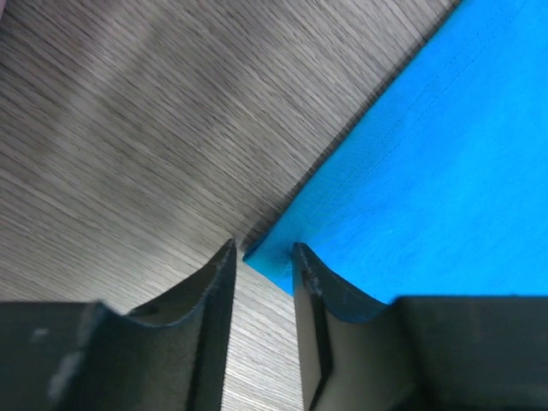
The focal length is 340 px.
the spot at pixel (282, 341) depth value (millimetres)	178
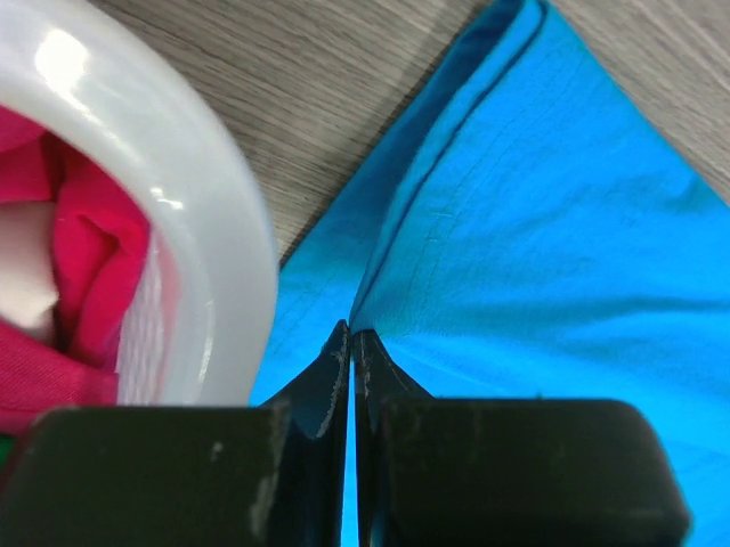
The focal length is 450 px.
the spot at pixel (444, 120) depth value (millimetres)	158
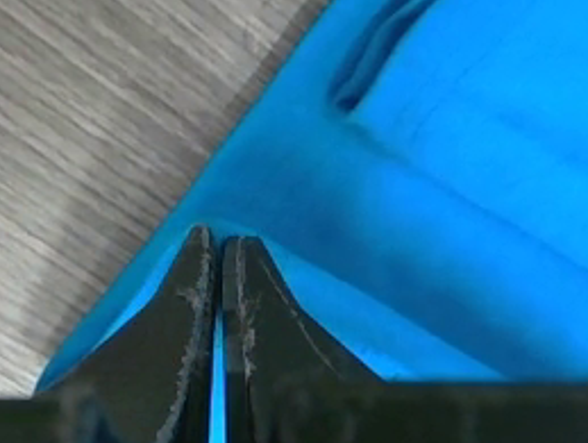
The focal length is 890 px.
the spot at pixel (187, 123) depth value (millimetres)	185
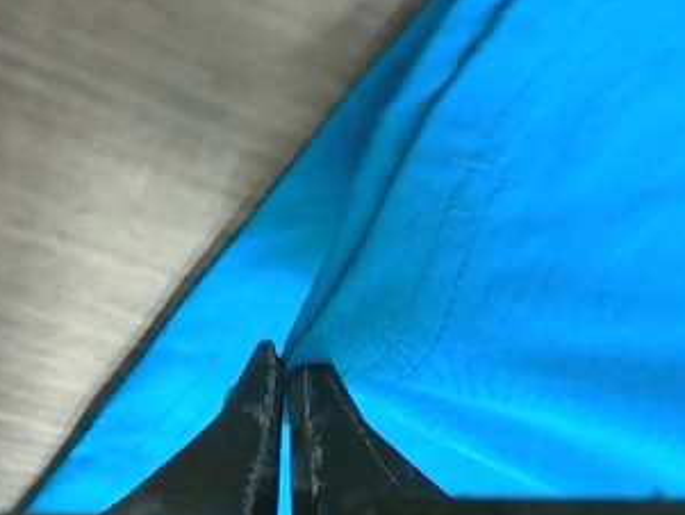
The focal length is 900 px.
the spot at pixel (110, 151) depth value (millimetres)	171
